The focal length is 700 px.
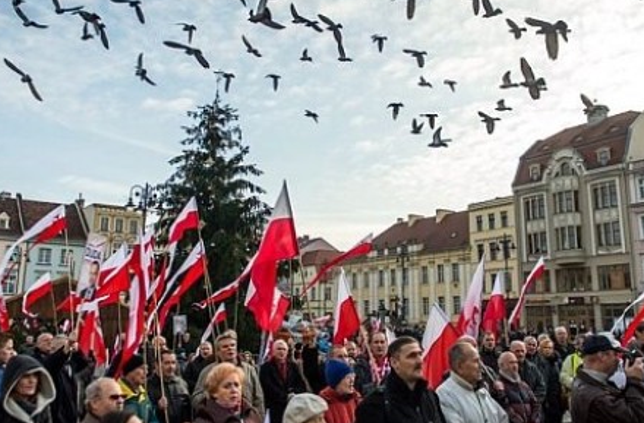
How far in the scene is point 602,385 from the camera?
4.95 m

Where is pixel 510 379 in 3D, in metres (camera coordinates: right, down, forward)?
(2.11, 1.88, 7.88)

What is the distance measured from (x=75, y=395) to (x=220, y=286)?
21.8m

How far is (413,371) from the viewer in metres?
4.58

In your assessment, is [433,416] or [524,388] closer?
[433,416]

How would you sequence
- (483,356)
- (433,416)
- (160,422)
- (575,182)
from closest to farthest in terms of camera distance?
(433,416) < (160,422) < (483,356) < (575,182)

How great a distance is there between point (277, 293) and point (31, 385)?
453 centimetres

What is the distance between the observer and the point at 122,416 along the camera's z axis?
3534 mm

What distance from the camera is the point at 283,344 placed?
7.39 meters

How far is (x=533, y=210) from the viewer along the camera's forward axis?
5365 cm

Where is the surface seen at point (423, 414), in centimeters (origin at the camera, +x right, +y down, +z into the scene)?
(66, 132, 458)

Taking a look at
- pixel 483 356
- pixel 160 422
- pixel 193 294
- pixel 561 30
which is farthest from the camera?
pixel 193 294

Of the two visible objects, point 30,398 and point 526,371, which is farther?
point 526,371

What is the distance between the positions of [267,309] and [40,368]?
301 cm

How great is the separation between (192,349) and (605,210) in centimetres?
3445

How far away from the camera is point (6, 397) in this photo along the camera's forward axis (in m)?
4.77

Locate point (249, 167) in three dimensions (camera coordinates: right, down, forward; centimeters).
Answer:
(-326, -199, 3175)

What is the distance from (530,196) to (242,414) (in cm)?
5197

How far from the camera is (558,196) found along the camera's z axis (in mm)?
51719

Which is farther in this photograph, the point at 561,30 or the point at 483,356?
the point at 483,356

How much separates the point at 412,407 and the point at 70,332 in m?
7.56

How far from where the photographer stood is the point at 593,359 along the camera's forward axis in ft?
16.6

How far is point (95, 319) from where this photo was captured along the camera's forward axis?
33.2ft
